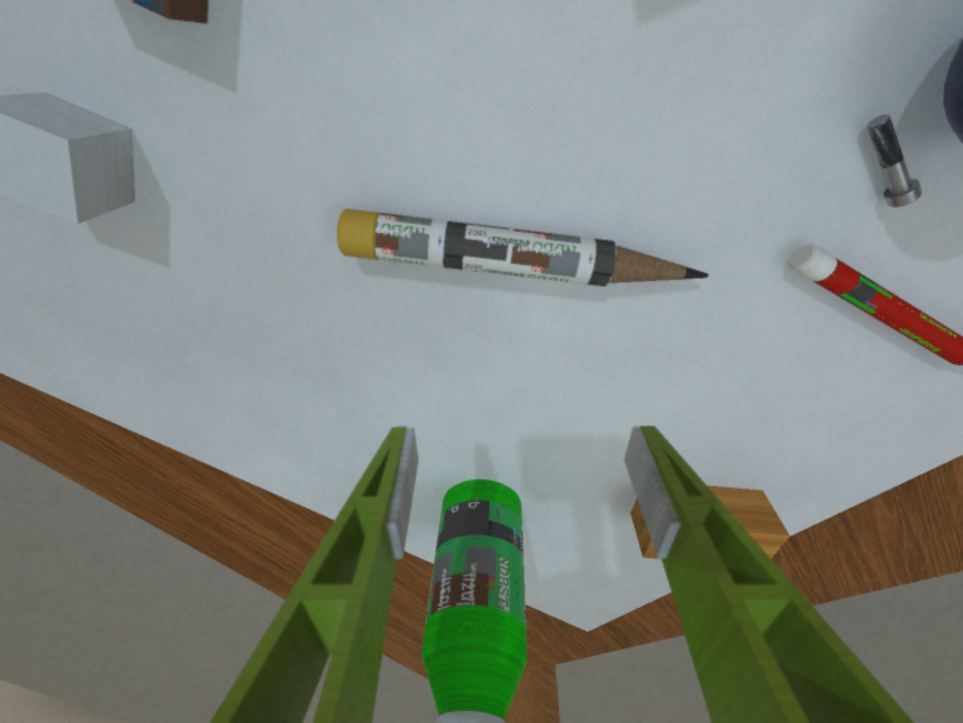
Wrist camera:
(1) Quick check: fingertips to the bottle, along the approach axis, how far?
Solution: 0.4 inches.
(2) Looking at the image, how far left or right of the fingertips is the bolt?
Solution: Right: 5.0 inches.
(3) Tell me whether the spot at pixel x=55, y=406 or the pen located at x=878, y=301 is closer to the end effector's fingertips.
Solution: The pen located at x=878, y=301.
